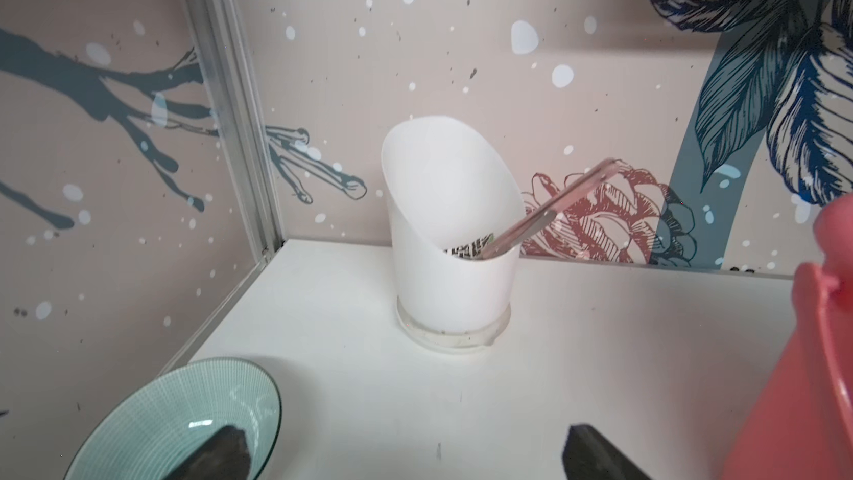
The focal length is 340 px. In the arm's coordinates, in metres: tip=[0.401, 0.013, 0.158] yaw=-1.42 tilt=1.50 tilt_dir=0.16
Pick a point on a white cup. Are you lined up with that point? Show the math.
White cup: at (452, 262)
Spot straight below the gripper: below the image
Gap right in the image ≈ 0.033 m
Gap up in the image ≈ 0.162 m
Image right, in the arm's axes = (cos(yaw), sin(yaw)) = (cos(-1.42), sin(-1.42)) = (0.150, -0.989)
Image up, in the arm's axes = (-sin(yaw), cos(yaw)) = (0.989, 0.150)
Move = gap right · image right + gap up · image up = 0.033 · (0.150, -0.989) + 0.162 · (0.989, 0.150) = (0.165, -0.008) m
New position = tip + move = (0.401, 0.013) + (0.165, -0.008) = (0.566, 0.005) m
Distance to move = √(0.165² + (-0.008)²) = 0.165 m
Lined up (within 0.02 m)? 0.165 ≥ 0.02, so no
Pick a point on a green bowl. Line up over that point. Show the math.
Green bowl: at (151, 423)
Spot straight below the gripper: below the image
Gap right in the image ≈ -0.172 m
Gap up in the image ≈ 0.084 m
Image right, in the arm's axes = (cos(yaw), sin(yaw)) = (cos(-1.42), sin(-1.42)) = (0.150, -0.989)
Image up, in the arm's axes = (-sin(yaw), cos(yaw)) = (0.989, 0.150)
Move = gap right · image right + gap up · image up = -0.172 · (0.150, -0.989) + 0.084 · (0.989, 0.150) = (0.057, 0.183) m
New position = tip + move = (0.401, 0.013) + (0.057, 0.183) = (0.458, 0.196) m
Distance to move = √(0.057² + 0.183²) = 0.192 m
Lined up already (within 0.02 m)? 0.192 ≥ 0.02, so no
